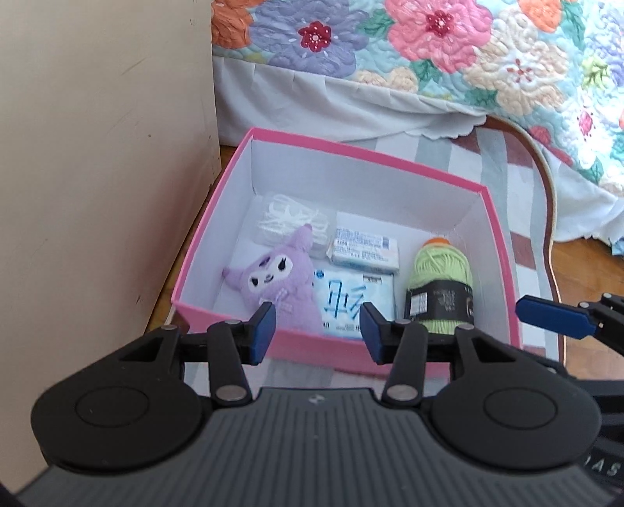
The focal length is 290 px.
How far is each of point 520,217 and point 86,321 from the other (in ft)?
2.03

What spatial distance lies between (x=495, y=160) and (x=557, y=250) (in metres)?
0.23

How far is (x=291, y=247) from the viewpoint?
0.28m

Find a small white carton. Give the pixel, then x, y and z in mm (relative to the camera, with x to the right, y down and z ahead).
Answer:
(365, 250), at (58, 11, 327)

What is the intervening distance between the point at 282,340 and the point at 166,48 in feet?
0.81

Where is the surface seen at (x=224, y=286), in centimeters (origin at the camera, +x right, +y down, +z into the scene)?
(-9.6, 4.9, 30.0)

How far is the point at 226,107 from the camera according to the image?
14.27 inches

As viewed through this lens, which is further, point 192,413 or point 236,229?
point 236,229

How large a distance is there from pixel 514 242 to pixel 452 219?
0.17 metres

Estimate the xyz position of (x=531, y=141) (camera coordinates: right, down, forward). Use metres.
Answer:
(0.356, -0.162, 0.360)

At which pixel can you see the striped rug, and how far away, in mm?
(507, 176), 445 mm

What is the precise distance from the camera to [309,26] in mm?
301

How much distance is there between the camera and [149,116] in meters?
0.19

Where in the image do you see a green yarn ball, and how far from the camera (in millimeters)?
(441, 281), 265 millimeters

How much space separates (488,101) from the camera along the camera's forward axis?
35.8 centimetres

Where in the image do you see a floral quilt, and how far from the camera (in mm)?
(429, 51), 344 mm

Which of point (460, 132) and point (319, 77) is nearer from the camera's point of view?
point (319, 77)

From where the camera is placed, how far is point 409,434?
0.04m

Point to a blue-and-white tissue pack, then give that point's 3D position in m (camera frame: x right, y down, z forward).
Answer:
[347, 300], at (0.034, 0.062, 0.293)

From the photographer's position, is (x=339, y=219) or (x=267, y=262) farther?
(x=339, y=219)

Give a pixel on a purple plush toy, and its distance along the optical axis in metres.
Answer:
(273,281), 0.259 metres

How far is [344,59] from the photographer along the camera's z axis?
34.9 centimetres

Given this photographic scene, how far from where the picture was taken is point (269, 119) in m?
0.40
